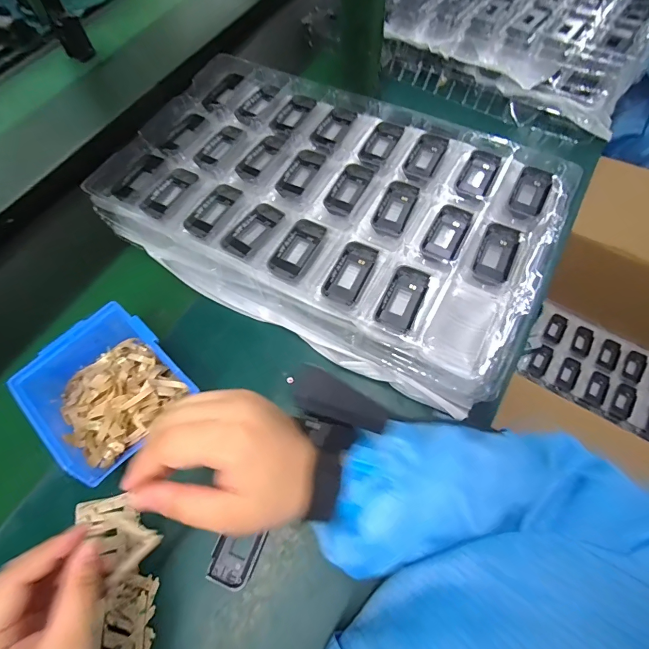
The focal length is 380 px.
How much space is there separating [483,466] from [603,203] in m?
0.796

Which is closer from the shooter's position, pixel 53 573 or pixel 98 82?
pixel 53 573

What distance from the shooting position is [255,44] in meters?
0.742

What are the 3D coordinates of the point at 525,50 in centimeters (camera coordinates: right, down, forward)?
(28.3, -38.7, 53.8)

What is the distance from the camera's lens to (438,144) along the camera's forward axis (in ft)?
1.518

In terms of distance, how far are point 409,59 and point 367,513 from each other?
670 mm

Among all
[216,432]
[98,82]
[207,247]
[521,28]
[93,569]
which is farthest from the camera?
[98,82]

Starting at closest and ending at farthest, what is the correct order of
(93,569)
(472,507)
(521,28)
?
(472,507), (93,569), (521,28)

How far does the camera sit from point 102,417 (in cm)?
35.0

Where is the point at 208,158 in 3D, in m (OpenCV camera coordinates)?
(-0.147, -0.209, 0.475)

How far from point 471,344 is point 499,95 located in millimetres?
428

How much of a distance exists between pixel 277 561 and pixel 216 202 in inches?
14.81

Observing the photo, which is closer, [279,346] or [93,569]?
[93,569]

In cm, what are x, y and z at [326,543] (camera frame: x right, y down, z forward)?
(0.1, 15.5, 26.5)

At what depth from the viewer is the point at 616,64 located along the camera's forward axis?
495mm

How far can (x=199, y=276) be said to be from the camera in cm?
45.1

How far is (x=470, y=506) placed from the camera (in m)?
0.270

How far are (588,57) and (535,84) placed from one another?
6.3 cm

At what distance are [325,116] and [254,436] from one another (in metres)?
0.426

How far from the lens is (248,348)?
0.425m

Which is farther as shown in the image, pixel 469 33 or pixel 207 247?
pixel 469 33

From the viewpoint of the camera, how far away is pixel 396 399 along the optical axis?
0.391m

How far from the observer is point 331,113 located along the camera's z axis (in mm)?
491
